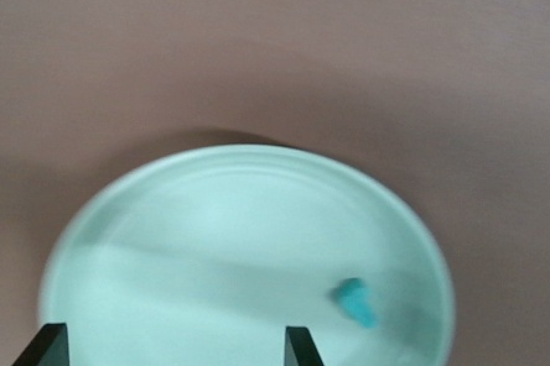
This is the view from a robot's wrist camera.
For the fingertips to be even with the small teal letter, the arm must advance 3 in.
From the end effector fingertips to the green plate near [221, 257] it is 3 in.
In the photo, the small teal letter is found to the right of the gripper.
